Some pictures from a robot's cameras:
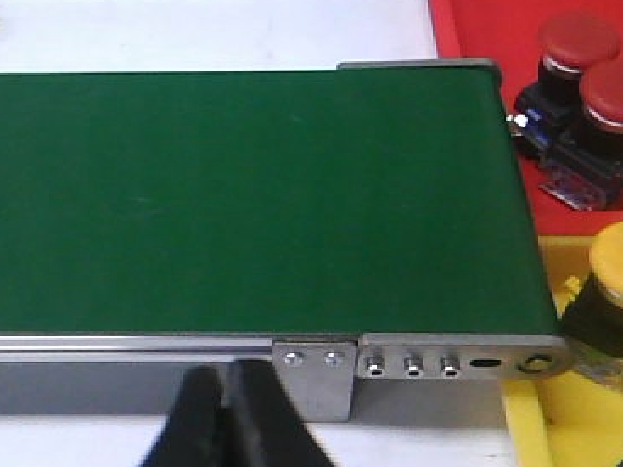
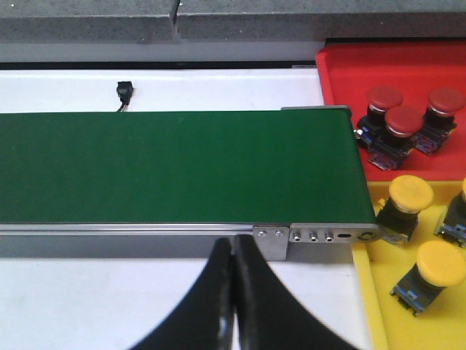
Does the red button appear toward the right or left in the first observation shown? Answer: right
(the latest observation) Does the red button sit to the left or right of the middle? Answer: right
